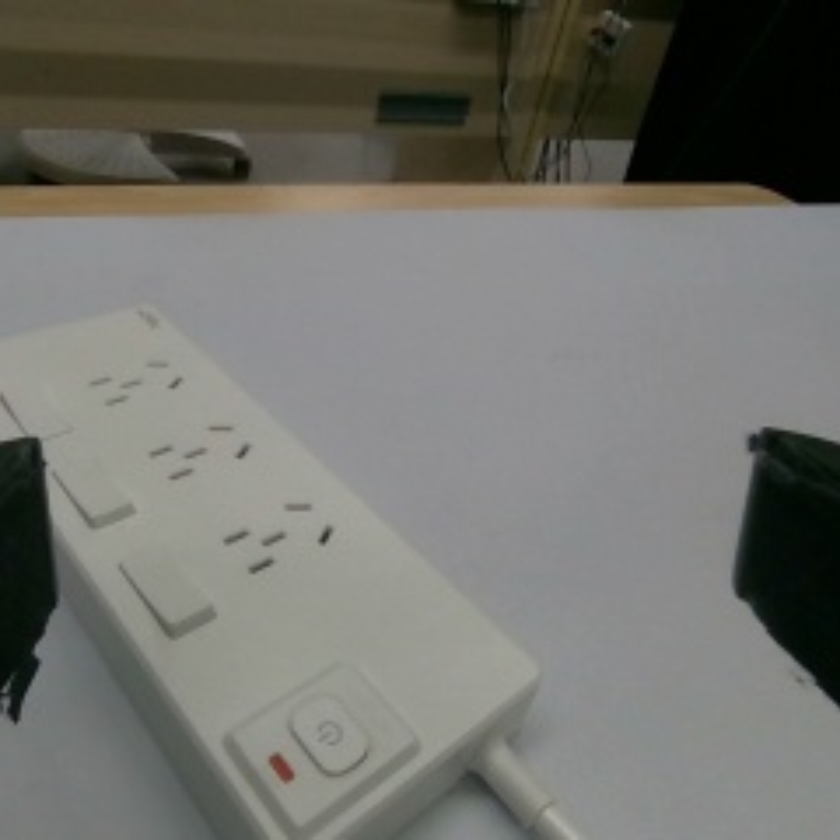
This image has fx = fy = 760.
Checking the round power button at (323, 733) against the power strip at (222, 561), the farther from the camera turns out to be the power strip.
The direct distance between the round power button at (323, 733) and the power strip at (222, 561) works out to 6cm.
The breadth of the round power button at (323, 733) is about 2cm.
